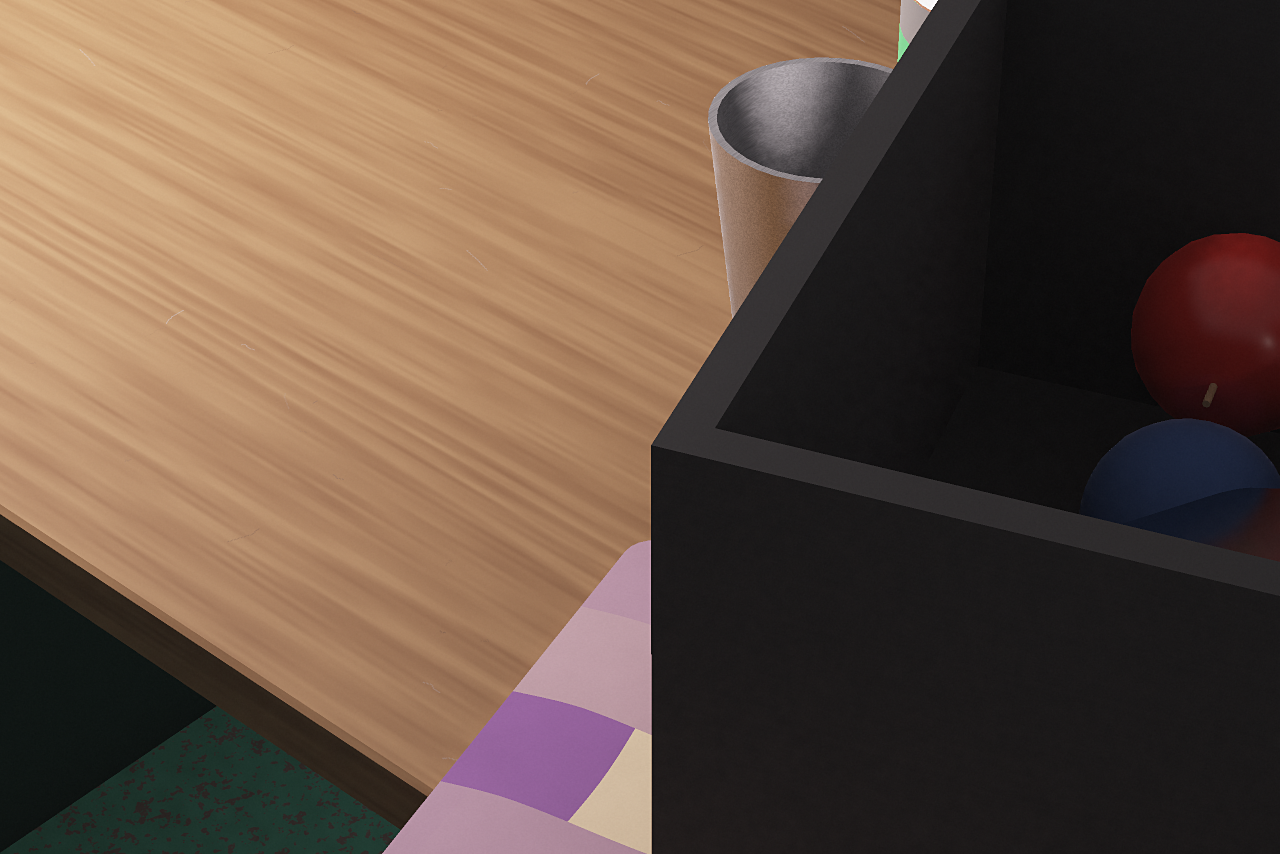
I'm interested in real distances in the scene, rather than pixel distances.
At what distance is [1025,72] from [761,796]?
296 millimetres

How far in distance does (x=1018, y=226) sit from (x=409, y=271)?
24.0cm

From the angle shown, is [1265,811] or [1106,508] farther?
[1106,508]

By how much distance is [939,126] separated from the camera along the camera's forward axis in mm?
937

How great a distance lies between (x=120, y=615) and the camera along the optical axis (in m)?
0.999

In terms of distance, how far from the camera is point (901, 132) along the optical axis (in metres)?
0.892

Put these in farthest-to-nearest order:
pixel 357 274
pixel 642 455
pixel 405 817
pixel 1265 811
pixel 357 274 → pixel 642 455 → pixel 405 817 → pixel 1265 811

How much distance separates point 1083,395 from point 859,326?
0.191 m

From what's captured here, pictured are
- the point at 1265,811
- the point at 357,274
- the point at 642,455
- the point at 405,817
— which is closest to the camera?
the point at 1265,811

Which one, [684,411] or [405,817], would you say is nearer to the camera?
[684,411]

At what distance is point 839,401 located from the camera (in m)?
0.894

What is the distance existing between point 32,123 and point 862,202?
0.477m

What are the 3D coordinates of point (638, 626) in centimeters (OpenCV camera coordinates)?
(0.0, 6.4, 97.1)

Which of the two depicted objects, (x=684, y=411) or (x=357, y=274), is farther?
(x=357, y=274)

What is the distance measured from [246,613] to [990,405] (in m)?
0.273

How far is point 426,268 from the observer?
1.139 meters

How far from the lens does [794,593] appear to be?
30.69 inches

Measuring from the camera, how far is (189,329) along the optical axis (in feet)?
3.635

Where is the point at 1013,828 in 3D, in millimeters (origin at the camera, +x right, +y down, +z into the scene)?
(99, 107, 798)

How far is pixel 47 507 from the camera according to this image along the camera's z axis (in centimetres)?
102.5

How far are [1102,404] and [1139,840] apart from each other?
0.988 feet

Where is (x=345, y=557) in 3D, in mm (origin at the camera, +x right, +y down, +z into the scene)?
(-98, 44, 1003)

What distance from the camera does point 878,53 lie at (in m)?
1.266
